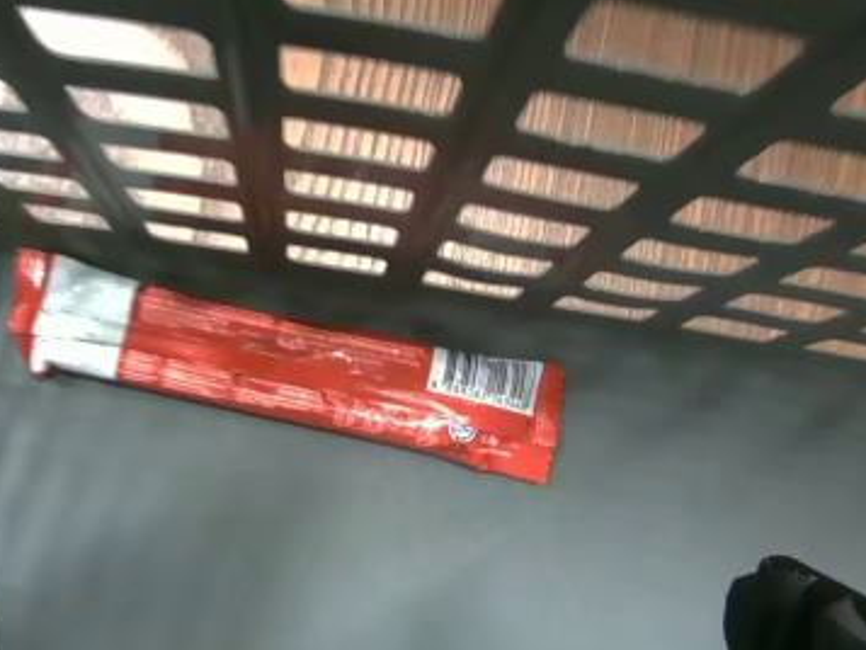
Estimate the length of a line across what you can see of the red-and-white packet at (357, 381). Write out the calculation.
Actual size: about 15.4 cm
Edge pixels: (14, 307), (557, 425)
Apparent size = sqrt((557 - 14)^2 + (425 - 307)^2) = 556 px
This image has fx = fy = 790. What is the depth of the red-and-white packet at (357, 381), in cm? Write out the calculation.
Depth = focal length * actual size / apparent size = 790 * 15.4 / 556 = 21.9 cm
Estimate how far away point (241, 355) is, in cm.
21.5
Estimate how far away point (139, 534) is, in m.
0.218
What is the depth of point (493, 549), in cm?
22.5
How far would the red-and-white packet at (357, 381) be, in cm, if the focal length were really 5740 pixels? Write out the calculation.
Depth = focal length * actual size / apparent size = 5740 * 15.4 / 556 = 159.0 cm
